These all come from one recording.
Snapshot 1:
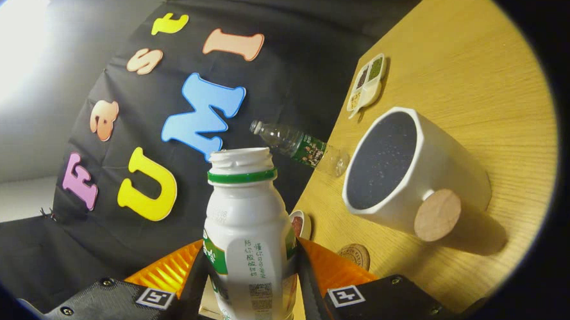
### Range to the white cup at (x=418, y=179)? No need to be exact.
87 millimeters

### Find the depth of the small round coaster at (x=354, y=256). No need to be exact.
212 millimeters

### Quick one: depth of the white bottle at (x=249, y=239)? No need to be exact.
94 millimeters

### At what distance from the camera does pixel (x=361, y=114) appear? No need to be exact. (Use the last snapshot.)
440 millimeters

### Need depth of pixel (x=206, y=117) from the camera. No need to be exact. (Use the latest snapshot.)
726 millimeters

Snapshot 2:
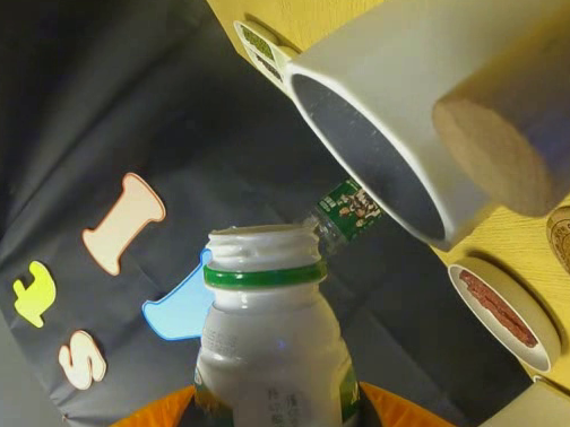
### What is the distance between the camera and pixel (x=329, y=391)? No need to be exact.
93 millimeters

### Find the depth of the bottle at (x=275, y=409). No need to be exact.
90 millimeters

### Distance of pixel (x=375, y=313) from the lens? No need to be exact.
656 millimeters

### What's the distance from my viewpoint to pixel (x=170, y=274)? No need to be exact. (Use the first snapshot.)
78 millimeters

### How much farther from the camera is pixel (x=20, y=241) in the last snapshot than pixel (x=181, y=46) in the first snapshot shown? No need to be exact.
145 millimeters

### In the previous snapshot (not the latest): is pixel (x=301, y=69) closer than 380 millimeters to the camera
no

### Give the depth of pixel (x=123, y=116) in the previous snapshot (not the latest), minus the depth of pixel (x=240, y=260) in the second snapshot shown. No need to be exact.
602 millimeters

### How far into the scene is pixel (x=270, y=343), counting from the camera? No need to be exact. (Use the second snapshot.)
95 millimeters

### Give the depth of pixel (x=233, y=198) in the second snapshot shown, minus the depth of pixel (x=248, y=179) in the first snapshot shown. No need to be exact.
668 millimeters

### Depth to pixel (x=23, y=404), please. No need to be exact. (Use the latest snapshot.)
815 millimeters

